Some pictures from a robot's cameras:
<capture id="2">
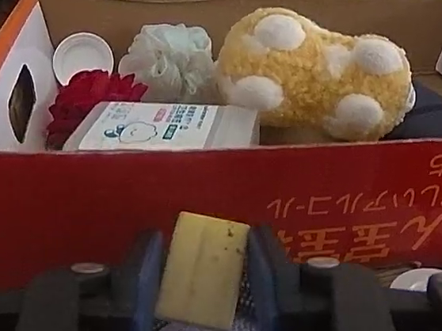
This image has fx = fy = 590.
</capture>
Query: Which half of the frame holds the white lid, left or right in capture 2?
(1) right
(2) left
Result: 2
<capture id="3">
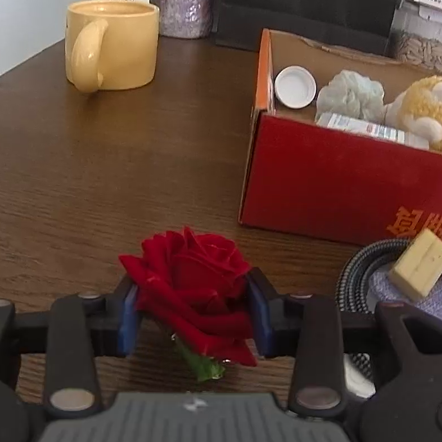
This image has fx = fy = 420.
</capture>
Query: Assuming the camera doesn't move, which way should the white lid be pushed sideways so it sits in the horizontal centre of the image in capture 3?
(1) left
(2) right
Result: 1
